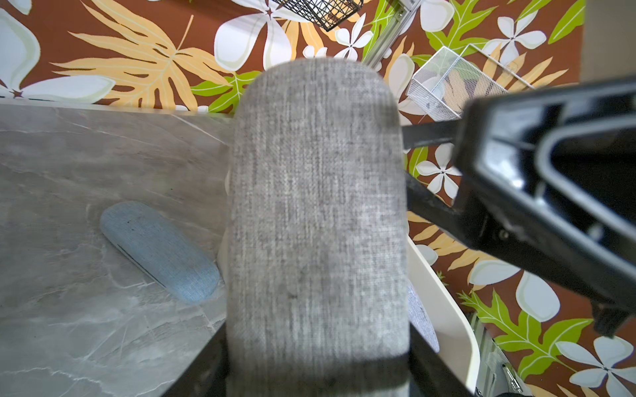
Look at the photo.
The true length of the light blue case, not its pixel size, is 16 cm.
